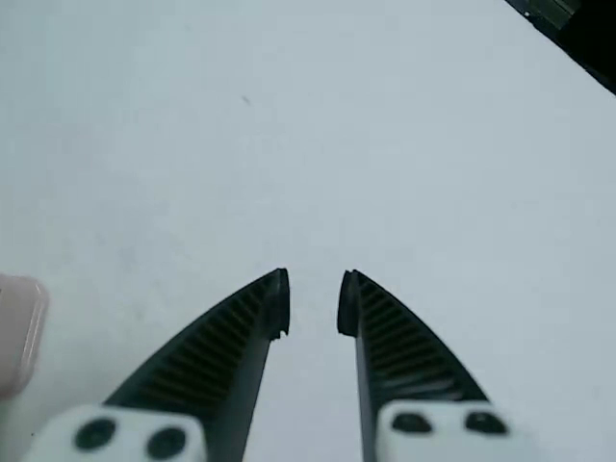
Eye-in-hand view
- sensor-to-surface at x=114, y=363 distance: 27 centimeters
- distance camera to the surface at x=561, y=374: 29 centimeters
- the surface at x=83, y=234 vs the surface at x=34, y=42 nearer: the surface at x=83, y=234
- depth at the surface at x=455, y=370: 9 centimeters
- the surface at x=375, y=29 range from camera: 38 centimeters
